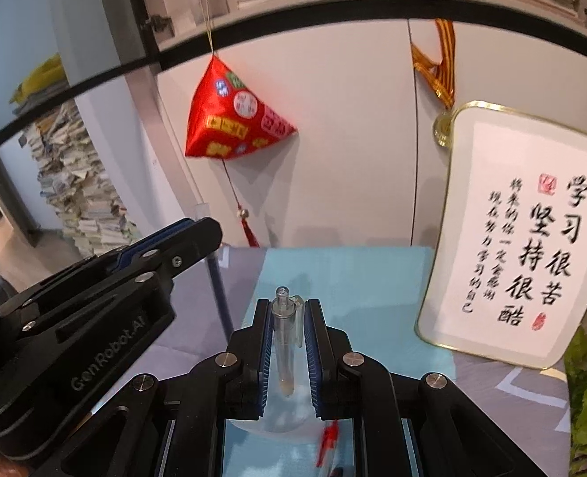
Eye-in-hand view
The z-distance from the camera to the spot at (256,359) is 8.0 centimetres.
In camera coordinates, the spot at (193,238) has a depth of 12.8 centimetres.
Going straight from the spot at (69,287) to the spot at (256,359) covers 10.1 centimetres.
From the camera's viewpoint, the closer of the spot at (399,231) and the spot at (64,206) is the spot at (399,231).
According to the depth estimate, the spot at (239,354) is 8.3 centimetres from the camera.
